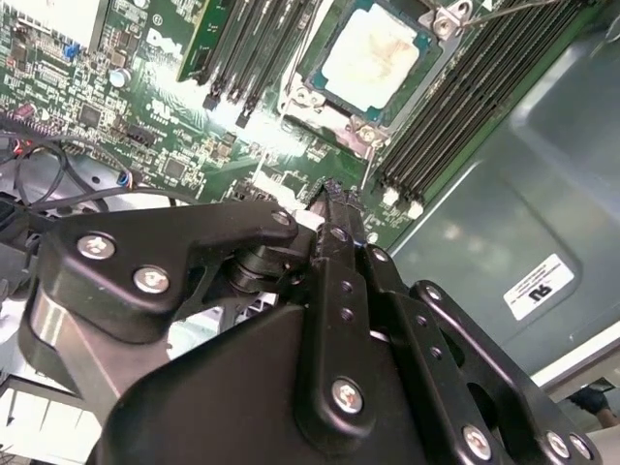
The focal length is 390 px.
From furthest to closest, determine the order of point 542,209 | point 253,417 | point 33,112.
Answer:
point 33,112, point 542,209, point 253,417

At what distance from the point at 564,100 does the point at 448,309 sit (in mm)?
161

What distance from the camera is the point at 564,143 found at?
189 mm

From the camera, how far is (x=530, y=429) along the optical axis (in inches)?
3.25

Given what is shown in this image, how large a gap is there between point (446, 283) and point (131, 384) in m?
0.192

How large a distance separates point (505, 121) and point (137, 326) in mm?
240

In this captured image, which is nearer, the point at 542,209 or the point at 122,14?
the point at 542,209

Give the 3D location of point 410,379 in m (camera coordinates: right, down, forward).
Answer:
(0.021, 0.031, 0.080)

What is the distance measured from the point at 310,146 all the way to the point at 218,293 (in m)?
0.161

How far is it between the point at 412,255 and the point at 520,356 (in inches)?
4.59

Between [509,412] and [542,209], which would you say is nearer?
[509,412]

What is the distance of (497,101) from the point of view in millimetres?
226

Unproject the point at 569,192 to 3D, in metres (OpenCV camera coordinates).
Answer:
(0.119, -0.017, 0.173)

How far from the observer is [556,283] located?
0.159 meters

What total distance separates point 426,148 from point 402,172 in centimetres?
2.1

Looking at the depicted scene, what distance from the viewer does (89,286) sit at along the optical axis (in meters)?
0.063

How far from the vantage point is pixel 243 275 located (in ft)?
0.355

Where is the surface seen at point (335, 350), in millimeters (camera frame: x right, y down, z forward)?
(5, 22, 71)

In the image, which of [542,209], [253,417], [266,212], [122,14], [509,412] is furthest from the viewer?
[122,14]

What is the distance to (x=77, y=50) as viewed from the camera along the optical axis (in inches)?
8.41

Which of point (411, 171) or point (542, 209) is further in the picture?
point (411, 171)

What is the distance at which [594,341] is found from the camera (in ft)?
0.419

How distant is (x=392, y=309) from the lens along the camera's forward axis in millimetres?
97
